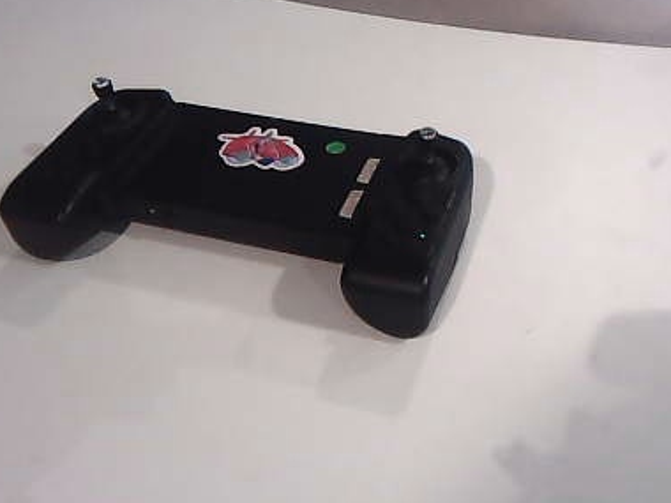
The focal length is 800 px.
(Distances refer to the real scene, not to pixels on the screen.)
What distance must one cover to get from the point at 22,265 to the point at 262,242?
0.126 m

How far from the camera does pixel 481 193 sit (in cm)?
41.9

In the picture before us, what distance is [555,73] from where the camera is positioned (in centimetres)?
48.6

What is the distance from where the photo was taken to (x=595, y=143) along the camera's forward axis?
1.430 ft

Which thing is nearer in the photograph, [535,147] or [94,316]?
[94,316]

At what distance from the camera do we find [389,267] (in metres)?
0.337

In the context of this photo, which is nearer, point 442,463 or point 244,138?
point 442,463

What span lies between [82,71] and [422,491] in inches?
14.56

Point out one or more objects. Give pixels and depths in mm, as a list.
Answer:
- reddish logo (260,150): 416 mm

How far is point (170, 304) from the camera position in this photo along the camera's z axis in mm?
388

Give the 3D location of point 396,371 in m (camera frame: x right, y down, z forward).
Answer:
(0.026, 0.052, 0.346)

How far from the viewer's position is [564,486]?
0.302 meters

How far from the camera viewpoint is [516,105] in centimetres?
46.7

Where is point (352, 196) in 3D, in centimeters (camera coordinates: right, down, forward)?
(0.8, -2.6, 38.2)

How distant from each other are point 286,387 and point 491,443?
3.52 inches

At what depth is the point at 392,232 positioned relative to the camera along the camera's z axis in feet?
1.141

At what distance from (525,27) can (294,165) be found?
157.5 cm

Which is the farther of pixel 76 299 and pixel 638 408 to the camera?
pixel 76 299
